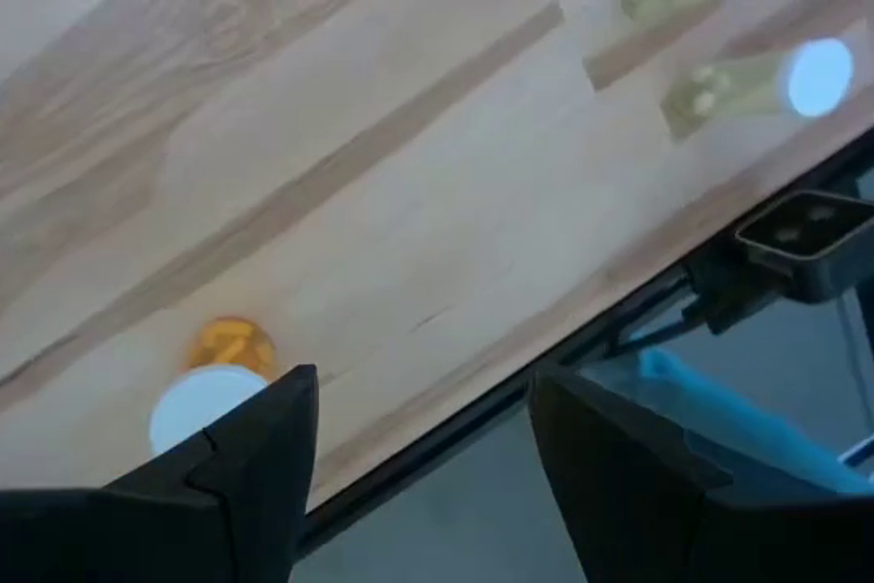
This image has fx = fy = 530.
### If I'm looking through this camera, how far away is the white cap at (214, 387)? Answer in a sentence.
From the lens, the white cap at (214, 387) is about 172mm away.

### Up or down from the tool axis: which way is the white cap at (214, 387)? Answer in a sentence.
To aim directly at the white cap at (214, 387), the end effector must shift, in its own frame, down.

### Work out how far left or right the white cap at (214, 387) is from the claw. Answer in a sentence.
For the fingers to line up with the white cap at (214, 387), the hand should shift 63mm to the left.

